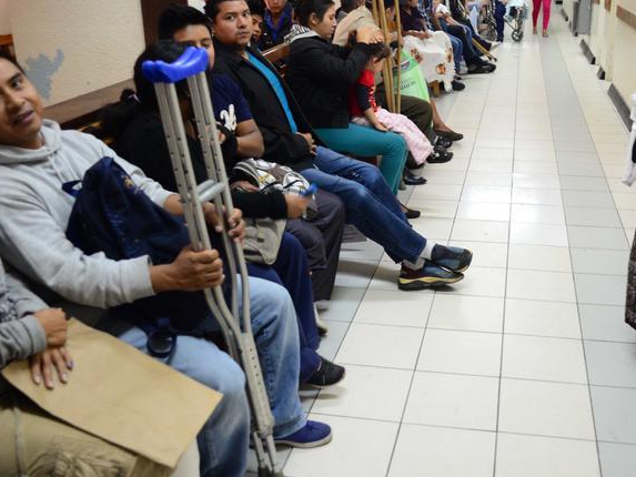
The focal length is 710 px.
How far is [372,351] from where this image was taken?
9.67ft

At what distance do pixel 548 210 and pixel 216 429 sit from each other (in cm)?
302

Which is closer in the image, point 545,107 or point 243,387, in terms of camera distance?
point 243,387

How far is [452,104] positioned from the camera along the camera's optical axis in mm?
7387

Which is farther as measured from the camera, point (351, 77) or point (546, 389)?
point (351, 77)

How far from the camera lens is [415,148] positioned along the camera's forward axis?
4.23m

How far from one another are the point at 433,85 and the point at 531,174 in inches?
109

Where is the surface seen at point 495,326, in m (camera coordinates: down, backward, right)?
(0.38, -3.07, 0.77)

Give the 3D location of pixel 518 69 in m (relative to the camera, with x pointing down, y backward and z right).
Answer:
(-2.26, -9.24, 2.68)

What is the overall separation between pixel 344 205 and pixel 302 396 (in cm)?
95

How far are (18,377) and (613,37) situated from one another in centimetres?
777

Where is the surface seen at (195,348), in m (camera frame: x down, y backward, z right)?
(0.30, -2.00, -0.33)

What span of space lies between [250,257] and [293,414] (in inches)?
20.8

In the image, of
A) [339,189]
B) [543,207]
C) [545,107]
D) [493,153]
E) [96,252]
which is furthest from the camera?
[545,107]

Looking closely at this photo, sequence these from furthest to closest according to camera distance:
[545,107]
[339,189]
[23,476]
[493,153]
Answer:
[545,107], [493,153], [339,189], [23,476]

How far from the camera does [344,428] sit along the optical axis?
2494mm

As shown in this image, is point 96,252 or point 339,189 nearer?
point 96,252

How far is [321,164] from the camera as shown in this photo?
11.5 ft

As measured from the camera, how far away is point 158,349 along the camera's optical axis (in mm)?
1950

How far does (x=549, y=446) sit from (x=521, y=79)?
22.9ft

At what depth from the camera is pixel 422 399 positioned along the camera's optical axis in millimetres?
2613

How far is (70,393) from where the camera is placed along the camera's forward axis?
1671 mm

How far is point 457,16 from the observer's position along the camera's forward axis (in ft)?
32.2
